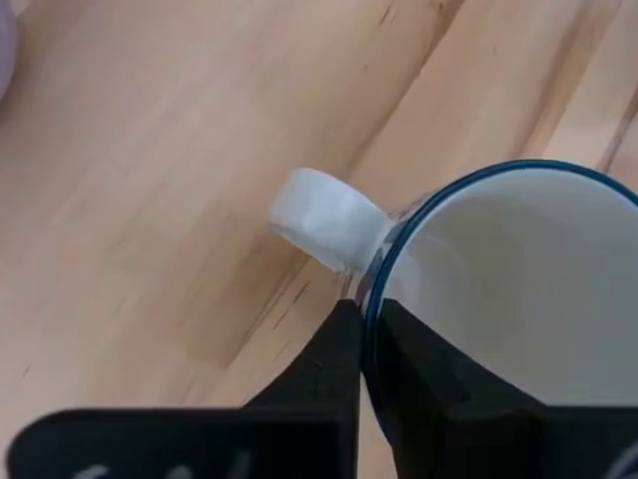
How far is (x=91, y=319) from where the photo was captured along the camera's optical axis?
6.46 inches

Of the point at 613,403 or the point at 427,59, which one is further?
the point at 427,59

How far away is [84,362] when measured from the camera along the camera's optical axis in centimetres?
16.3

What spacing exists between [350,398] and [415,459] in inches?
0.88

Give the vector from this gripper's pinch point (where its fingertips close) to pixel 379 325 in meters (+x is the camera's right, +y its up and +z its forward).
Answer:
(0.000, 0.001, -0.015)

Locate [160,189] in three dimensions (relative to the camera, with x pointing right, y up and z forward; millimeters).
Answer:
(-63, 20, 174)

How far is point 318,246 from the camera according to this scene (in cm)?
10.9

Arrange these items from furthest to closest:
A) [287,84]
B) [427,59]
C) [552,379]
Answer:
[427,59]
[287,84]
[552,379]

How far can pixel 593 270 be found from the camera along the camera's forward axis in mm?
121

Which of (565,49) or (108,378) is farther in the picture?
(565,49)

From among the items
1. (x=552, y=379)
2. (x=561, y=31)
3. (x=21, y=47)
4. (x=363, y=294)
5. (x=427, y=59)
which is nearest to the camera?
(x=363, y=294)

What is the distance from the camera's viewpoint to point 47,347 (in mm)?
158

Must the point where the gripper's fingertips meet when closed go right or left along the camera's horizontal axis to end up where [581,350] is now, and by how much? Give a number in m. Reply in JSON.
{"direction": "right", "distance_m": 0.064}

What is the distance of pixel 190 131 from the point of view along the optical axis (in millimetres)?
179

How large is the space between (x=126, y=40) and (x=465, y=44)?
0.17 m

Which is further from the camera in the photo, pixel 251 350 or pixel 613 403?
pixel 251 350

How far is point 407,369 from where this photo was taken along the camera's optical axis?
0.07m

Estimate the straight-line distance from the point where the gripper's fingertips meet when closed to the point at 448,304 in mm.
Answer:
55

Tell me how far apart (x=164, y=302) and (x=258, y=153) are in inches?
2.90

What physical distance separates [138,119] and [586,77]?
0.27 meters

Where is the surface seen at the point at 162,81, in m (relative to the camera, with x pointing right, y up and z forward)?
(-0.063, 0.063, 0.175)

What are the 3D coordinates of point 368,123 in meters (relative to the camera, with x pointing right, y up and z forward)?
(0.024, 0.057, 0.211)

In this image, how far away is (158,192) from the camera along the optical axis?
0.17 m

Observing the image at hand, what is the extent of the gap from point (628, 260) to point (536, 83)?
0.582 ft

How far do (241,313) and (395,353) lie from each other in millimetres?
114

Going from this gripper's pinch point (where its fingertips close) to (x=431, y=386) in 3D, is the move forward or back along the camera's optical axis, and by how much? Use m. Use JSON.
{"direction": "back", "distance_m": 0.044}

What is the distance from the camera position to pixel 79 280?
0.16 meters
